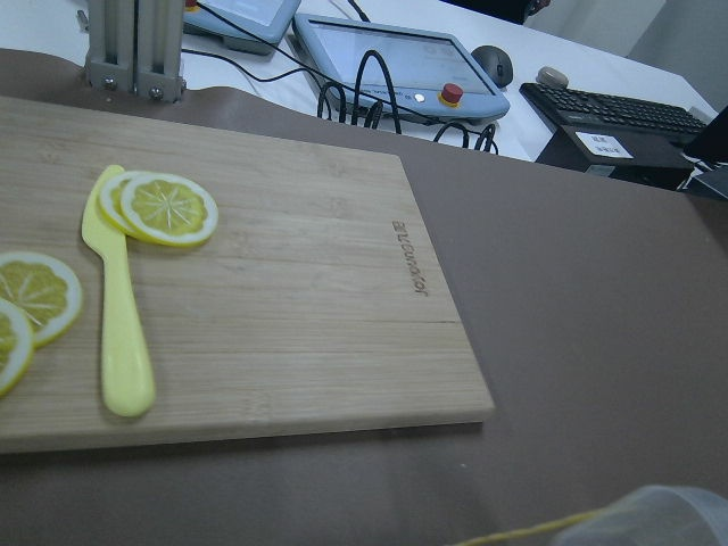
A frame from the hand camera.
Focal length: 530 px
- the spot at column 319, row 247 depth value: 0.360m.
- farther item, the spot at column 544, row 443 vs the spot at column 341, row 203: The spot at column 341, row 203.
- Euclidean distance the spot at column 544, row 443 to the spot at column 341, row 203: 0.217m.
- farther of the spot at column 561, row 457 and the spot at column 281, row 414: The spot at column 561, row 457.
